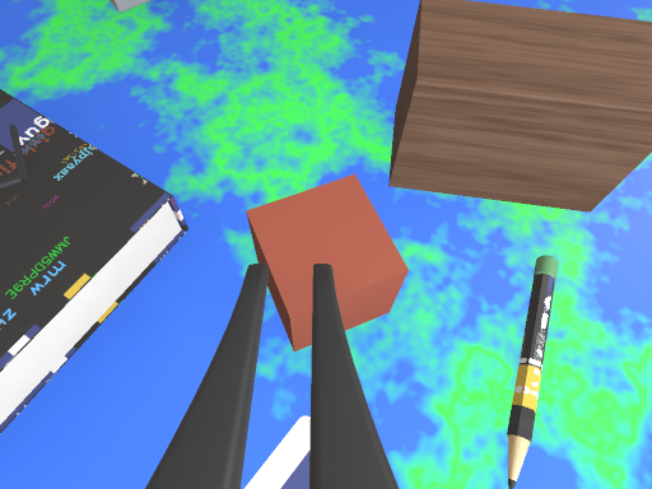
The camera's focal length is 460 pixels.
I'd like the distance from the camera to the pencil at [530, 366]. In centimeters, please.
That's 18.2 centimeters.
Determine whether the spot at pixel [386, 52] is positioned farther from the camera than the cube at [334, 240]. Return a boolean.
True
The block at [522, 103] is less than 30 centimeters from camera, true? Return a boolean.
True
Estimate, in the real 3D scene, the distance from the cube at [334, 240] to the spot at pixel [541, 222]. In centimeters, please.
roughly 11.8 centimeters
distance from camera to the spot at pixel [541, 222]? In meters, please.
Approximately 0.223 meters.
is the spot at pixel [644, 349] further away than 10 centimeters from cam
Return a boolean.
True
